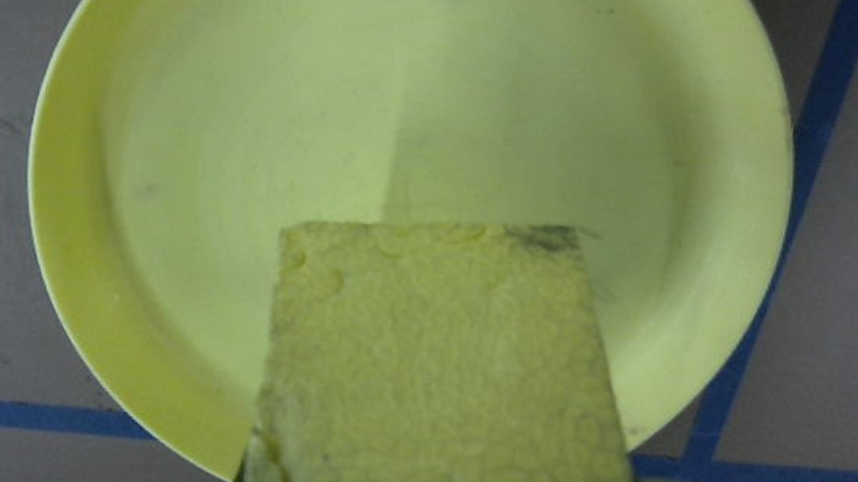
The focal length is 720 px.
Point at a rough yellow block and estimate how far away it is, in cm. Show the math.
Location: (437, 377)
Edge pixels: (262, 385), (611, 385)
Size in the image = 611 - 262 = 349 px
Actual size ≈ 6.2 cm
Depth = focal length * actual size / size in the image = 720 * 6.2 / 349 = 12.8 cm
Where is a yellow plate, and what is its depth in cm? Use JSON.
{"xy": [410, 63], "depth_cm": 18.0}
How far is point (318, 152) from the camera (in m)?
0.188
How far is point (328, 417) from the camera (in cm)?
12.6
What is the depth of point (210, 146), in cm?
18.6
